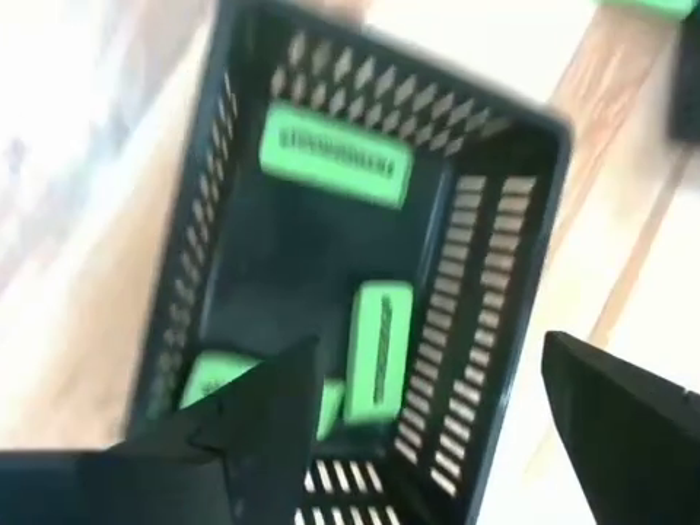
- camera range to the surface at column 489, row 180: 18.0 centimeters
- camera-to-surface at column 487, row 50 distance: 20.3 centimeters
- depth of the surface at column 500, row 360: 15.7 centimeters
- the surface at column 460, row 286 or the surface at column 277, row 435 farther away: the surface at column 460, row 286
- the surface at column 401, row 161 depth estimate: 19.2 centimeters
